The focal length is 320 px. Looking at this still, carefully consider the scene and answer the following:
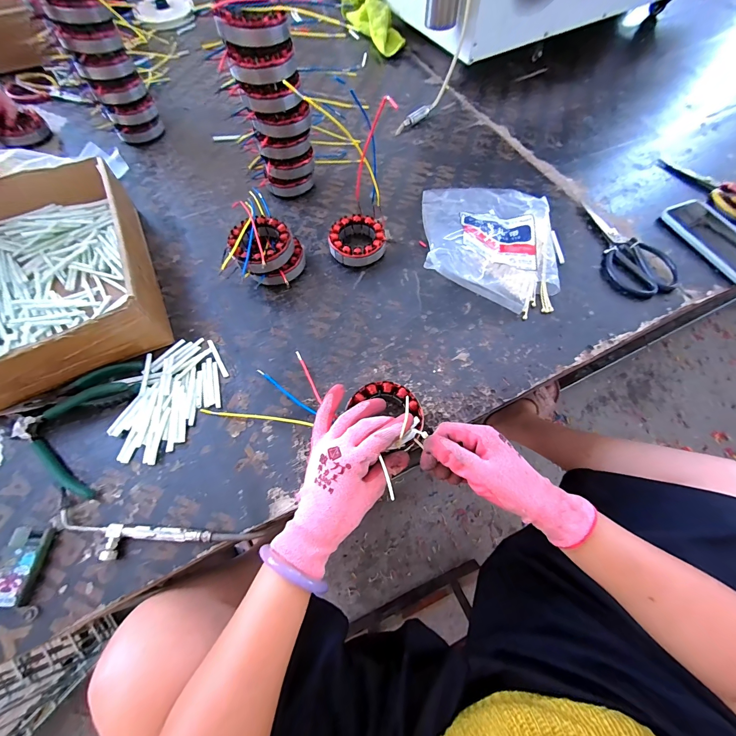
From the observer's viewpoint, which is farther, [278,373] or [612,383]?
[612,383]

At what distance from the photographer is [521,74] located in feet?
2.472

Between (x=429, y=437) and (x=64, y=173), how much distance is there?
693 millimetres

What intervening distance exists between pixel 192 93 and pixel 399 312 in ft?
2.421

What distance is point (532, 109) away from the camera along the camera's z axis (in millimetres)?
682

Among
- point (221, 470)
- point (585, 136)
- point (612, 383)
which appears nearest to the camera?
point (221, 470)

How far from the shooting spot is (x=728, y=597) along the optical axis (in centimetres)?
26.1

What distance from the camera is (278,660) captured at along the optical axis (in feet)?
0.834

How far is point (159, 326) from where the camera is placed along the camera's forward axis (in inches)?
16.05

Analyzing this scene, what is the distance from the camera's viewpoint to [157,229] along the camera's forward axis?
53.1cm

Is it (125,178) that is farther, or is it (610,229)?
(125,178)

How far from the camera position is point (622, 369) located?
1.009 meters

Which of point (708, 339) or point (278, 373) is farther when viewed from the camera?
point (708, 339)

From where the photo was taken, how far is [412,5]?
2.390ft

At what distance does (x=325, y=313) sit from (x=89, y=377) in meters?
0.303

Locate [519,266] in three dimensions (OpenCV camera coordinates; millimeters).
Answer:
(219, -146, 464)

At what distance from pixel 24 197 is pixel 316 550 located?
2.259 ft

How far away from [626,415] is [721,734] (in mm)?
813

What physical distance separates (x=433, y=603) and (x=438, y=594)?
0.112ft

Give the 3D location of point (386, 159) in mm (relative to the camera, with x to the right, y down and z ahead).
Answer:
(35, -396, 608)

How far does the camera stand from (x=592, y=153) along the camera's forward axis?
2.006 ft

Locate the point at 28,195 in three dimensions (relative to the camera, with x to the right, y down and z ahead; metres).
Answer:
(-0.535, -0.272, 0.505)

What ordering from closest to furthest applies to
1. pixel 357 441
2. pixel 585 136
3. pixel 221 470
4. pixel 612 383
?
1. pixel 357 441
2. pixel 221 470
3. pixel 585 136
4. pixel 612 383
